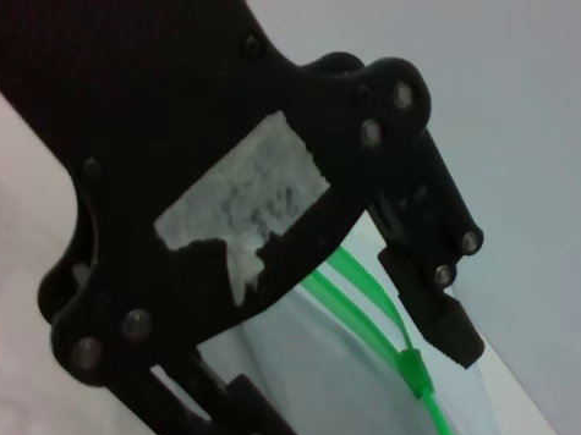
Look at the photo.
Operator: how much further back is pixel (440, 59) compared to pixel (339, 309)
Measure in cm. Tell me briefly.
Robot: 7.0 cm.
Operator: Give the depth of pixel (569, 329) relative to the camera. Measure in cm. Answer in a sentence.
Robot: It's 40.7 cm away.
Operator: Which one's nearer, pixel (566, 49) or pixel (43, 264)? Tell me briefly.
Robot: Pixel (43, 264), by the look of it.
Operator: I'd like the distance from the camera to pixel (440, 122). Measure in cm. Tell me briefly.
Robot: Estimated at 46.1 cm.
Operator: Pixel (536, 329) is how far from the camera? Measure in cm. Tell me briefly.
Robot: 42.3 cm.
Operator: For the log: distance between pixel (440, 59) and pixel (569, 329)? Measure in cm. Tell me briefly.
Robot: Roughly 18.0 cm in a straight line.
